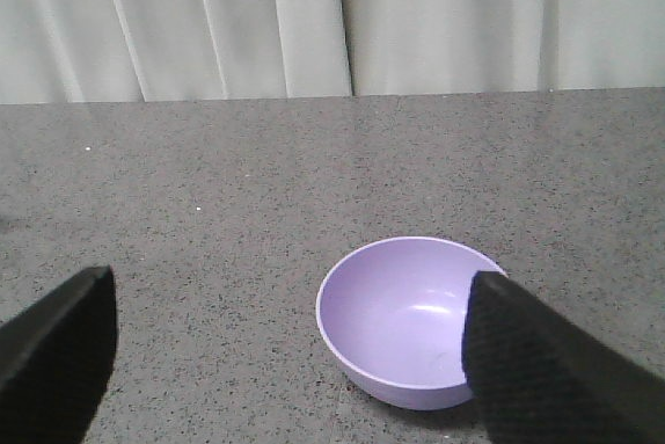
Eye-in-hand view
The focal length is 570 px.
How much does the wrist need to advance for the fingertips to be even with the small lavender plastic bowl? The small lavender plastic bowl: 26.7 cm.
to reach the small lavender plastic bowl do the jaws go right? yes
